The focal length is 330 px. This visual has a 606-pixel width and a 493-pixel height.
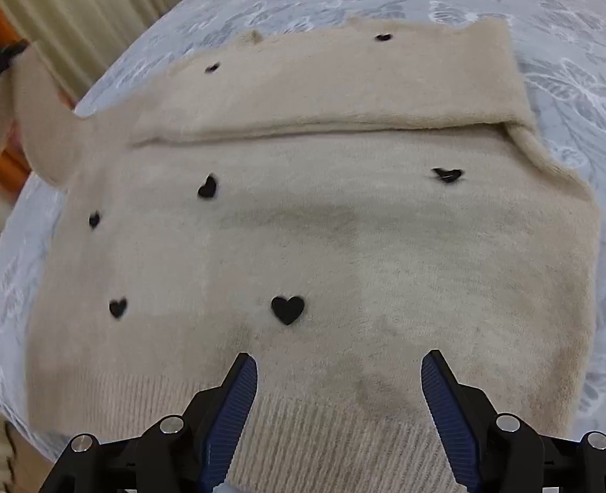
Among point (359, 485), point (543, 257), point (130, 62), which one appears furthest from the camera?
point (130, 62)

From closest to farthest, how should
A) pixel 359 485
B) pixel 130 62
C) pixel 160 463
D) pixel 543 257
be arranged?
pixel 160 463 < pixel 359 485 < pixel 543 257 < pixel 130 62

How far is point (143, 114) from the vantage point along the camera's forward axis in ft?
1.35

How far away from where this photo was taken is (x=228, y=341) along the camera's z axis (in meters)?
0.20

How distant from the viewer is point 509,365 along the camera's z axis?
0.479ft

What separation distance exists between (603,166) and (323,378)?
275 millimetres

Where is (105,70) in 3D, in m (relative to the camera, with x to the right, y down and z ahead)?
(-0.977, -0.867, 1.222)

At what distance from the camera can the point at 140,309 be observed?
24.1cm

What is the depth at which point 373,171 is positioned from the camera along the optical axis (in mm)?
228

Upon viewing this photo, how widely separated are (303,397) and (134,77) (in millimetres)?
650

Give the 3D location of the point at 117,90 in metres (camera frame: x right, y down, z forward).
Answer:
(-0.376, -0.316, 0.531)

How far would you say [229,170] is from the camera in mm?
284

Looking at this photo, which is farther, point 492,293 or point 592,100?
point 592,100

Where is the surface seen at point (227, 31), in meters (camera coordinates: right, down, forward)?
(-0.148, -0.396, 0.502)

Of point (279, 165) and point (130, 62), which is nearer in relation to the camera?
point (279, 165)

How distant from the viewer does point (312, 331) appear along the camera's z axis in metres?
0.18

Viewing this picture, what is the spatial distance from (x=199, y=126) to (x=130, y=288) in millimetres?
187

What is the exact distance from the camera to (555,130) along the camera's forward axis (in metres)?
0.21

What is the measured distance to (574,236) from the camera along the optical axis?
0.17m

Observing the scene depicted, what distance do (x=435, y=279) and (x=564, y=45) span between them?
40.9 centimetres

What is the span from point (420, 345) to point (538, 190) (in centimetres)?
14.0

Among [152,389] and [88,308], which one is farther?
[88,308]

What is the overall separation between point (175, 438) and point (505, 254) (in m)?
0.19
